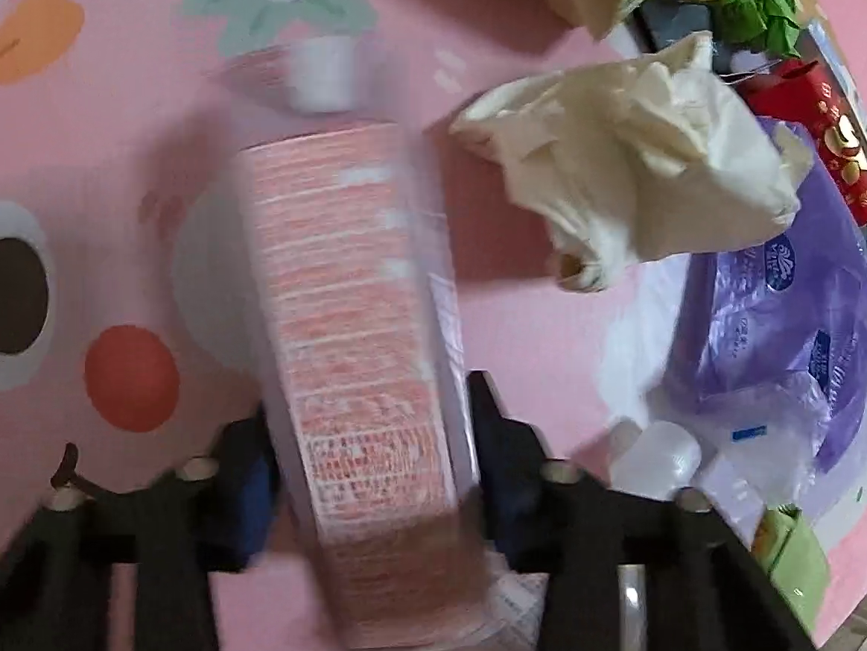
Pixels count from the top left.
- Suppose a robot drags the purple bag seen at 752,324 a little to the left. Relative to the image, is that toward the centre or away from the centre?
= toward the centre
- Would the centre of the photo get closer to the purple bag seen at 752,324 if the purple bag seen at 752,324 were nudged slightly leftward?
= yes
